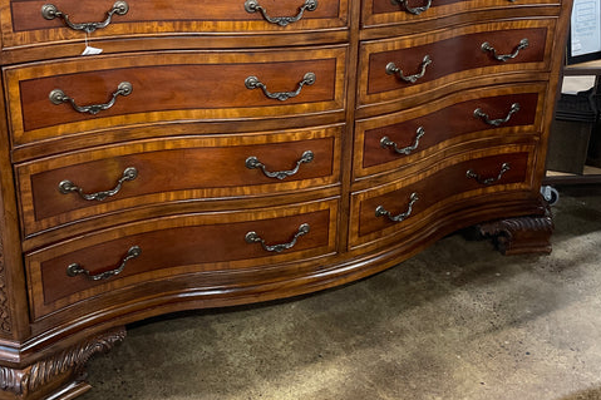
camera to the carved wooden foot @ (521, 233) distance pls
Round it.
245 cm
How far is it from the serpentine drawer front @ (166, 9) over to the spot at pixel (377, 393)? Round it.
94 cm
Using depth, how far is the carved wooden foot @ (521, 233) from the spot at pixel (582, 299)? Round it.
28 cm
